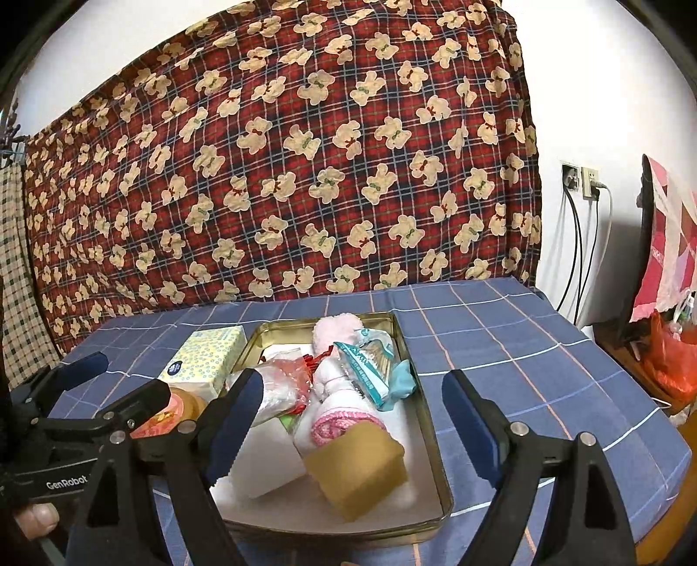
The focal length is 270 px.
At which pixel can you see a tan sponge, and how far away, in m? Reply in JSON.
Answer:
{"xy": [359, 470], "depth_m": 0.146}

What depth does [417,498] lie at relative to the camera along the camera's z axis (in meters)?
0.161

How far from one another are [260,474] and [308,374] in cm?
10.9

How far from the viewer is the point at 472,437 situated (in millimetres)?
77

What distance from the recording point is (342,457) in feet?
0.513

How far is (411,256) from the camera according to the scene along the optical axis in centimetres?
55.9

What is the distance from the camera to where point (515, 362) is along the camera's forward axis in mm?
304

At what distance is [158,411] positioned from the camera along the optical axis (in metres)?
0.112

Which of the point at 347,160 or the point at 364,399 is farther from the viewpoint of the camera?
the point at 347,160

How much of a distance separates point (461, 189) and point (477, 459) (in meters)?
0.547

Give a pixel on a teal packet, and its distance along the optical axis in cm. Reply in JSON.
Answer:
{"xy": [370, 365], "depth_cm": 22.4}

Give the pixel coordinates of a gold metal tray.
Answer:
[437, 474]

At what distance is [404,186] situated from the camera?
497mm

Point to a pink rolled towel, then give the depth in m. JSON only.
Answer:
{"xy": [344, 420], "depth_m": 0.201}

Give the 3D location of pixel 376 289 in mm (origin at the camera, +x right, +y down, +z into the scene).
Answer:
(54, -23, 589)

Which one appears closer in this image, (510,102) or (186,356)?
(186,356)

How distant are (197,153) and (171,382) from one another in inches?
17.49

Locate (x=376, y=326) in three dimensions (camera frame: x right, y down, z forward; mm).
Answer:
(34, 38, 376)

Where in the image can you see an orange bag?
[671,361]

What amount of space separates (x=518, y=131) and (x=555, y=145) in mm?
176

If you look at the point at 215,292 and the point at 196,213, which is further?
the point at 215,292

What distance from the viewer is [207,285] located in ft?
1.827
